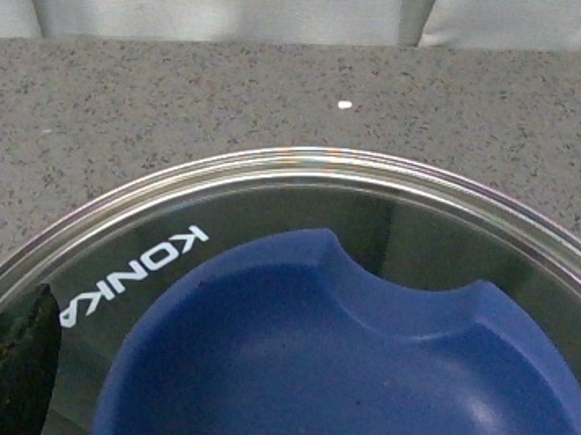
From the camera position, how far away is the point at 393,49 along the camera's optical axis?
0.319 meters

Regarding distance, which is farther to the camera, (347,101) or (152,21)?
(152,21)

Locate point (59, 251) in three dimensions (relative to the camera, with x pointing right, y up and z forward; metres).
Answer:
(-0.050, -0.007, 0.138)

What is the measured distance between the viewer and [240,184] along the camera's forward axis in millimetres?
150

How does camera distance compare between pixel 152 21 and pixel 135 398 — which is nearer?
pixel 135 398

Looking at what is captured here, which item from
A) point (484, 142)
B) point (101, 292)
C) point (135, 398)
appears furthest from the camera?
point (484, 142)

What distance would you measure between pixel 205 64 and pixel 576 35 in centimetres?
18.1

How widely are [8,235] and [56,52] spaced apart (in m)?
0.109

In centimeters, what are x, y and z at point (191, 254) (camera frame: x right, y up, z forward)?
(-2.2, -0.8, 14.3)

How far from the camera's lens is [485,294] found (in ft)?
0.285

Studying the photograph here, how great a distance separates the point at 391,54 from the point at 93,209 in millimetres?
210

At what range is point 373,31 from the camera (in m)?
0.314

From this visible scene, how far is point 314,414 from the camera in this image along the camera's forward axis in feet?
0.277

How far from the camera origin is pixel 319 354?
0.288 ft

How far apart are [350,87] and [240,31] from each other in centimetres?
6.3

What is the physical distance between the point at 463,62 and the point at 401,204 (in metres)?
0.186

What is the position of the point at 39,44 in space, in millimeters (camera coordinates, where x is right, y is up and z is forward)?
(-126, 86, 316)

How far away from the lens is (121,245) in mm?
142

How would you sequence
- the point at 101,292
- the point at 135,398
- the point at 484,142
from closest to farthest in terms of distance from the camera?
the point at 135,398
the point at 101,292
the point at 484,142

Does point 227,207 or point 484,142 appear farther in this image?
point 484,142

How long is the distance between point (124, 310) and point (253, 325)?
55 mm

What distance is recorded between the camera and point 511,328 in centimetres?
8.2

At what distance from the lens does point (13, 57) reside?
31.1cm
